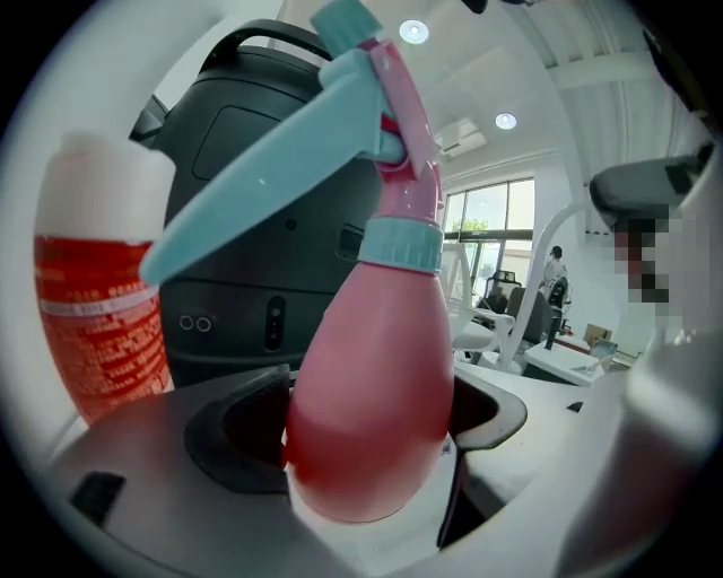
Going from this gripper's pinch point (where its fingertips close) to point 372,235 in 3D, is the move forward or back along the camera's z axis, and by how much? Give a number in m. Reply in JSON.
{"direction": "back", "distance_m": 0.034}

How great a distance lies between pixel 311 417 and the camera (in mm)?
68

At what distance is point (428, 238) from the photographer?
0.071 meters

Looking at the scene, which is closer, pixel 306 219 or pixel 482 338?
pixel 306 219

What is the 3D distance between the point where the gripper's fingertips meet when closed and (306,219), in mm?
229

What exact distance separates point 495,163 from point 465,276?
5.458 m

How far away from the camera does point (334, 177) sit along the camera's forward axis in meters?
0.256

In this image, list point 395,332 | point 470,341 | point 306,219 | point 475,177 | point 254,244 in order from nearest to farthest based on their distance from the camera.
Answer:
point 395,332 → point 254,244 → point 306,219 → point 470,341 → point 475,177

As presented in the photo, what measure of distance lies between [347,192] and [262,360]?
318 millimetres

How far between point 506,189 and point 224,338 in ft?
22.035

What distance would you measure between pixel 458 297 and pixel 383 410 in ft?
3.031

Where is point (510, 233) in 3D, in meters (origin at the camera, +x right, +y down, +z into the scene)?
(4.284, -1.610, 3.936)

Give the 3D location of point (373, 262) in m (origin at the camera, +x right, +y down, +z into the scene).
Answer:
(0.005, -0.011, 0.075)

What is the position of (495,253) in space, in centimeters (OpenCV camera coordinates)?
(408.2, -107.5, 443.9)

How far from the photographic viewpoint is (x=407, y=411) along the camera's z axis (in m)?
0.063

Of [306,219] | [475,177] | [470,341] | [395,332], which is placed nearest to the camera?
[395,332]

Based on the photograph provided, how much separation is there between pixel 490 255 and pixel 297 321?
605.7 cm

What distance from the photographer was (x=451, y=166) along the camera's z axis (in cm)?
475.3

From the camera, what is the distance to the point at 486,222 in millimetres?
4600

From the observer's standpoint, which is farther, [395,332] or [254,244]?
[254,244]

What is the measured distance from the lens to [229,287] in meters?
0.198

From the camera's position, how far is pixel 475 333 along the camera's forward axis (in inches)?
32.06

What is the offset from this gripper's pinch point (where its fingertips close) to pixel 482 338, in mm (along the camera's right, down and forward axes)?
(651, 222, 696)

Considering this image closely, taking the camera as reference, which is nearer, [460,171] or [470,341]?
[470,341]

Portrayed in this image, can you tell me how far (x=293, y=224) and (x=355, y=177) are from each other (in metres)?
0.148

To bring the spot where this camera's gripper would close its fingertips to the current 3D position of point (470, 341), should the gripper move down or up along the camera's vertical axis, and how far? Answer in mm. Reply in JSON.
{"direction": "down", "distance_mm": 233}

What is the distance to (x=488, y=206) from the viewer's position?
448.5cm
